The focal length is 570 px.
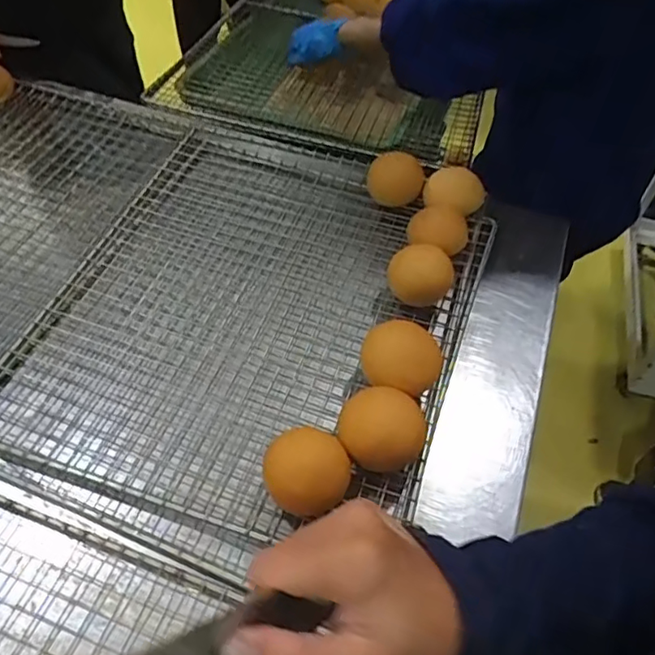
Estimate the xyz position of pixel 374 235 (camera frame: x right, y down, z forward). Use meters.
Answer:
(0.058, -0.114, 0.714)

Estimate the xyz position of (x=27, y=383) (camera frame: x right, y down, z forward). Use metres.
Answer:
(-0.305, 0.057, 0.581)

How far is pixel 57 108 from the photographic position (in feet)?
2.827

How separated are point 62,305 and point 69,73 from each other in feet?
2.418

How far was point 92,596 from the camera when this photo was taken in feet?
1.531

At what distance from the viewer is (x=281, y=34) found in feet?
3.472

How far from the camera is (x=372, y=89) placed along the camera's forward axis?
1.049 m

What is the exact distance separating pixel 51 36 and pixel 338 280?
0.848 metres

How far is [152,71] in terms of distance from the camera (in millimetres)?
2017

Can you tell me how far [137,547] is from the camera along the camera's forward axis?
0.490 meters

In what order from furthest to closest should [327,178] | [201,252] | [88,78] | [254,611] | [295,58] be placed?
[88,78] > [295,58] > [327,178] > [201,252] > [254,611]

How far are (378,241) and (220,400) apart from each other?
279 millimetres

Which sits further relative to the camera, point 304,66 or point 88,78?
point 88,78

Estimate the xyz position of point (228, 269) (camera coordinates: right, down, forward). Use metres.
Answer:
(-0.121, -0.071, 0.700)

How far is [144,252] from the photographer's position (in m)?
0.702

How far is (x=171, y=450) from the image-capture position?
55.3 centimetres

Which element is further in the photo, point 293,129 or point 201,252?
point 293,129

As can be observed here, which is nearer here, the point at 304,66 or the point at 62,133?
the point at 62,133

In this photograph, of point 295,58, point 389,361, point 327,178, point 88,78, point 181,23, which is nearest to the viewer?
point 389,361

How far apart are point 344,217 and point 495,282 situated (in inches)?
8.23

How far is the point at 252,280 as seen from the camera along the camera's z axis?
69.1cm

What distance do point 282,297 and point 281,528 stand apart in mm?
279

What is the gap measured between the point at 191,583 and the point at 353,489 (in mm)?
157
